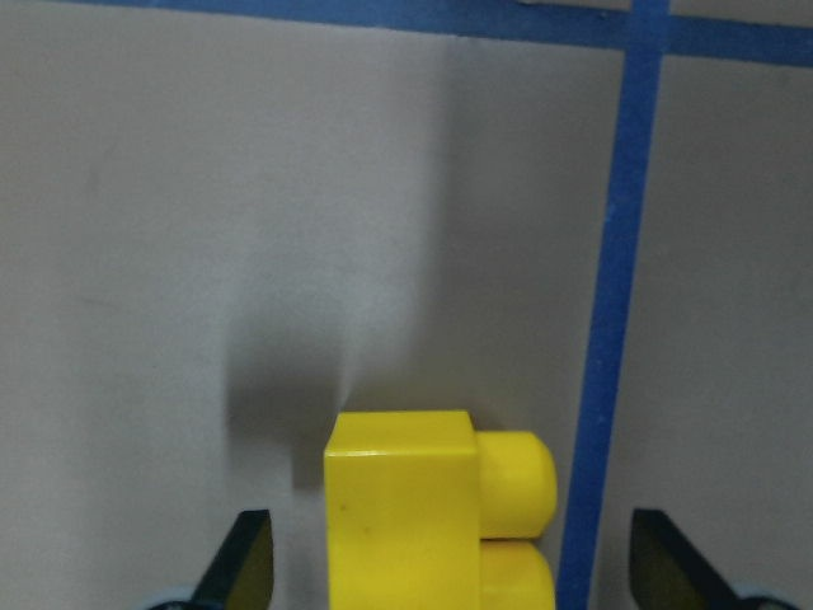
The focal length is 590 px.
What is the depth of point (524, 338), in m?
0.166
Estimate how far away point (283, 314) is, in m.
0.166
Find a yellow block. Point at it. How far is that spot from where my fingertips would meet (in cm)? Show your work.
Where the fingertips would meet: at (455, 518), depth ≈ 16.0 cm
Yellow block: at (419, 521), depth ≈ 14.1 cm
Ahead = object depth - fingertip depth = 14.1 - 16.0 = -1.9 cm
Right of the fingertips ≈ -1.0 cm
Down from the fingertips ≈ -0.6 cm
Distance = sqrt(ahead^2 + right^2 + down^2) = sqrt((-1.9)^2 + (-1.0)^2 + (-0.6)^2) = 2.2 cm
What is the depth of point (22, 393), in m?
0.169
